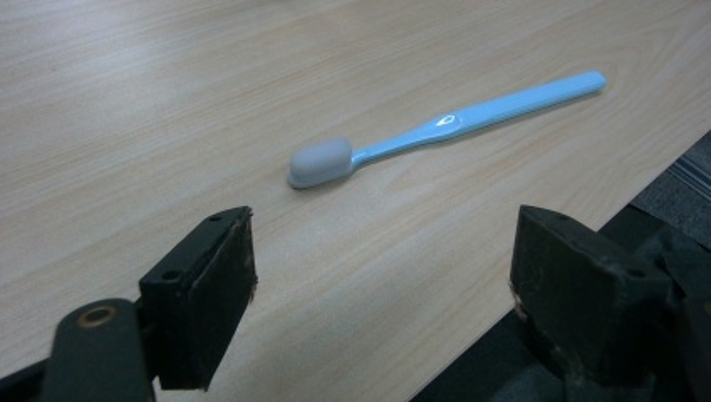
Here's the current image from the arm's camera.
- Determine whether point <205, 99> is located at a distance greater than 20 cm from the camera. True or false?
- False
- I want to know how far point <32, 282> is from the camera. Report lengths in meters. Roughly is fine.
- The camera is 0.12 m from point <32, 282>.
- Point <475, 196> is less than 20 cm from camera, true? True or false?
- True
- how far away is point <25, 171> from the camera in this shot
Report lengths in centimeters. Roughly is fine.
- 14 cm.
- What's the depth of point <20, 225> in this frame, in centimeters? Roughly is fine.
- Depth: 13 cm.
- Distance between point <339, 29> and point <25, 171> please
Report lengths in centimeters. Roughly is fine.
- approx 16 cm
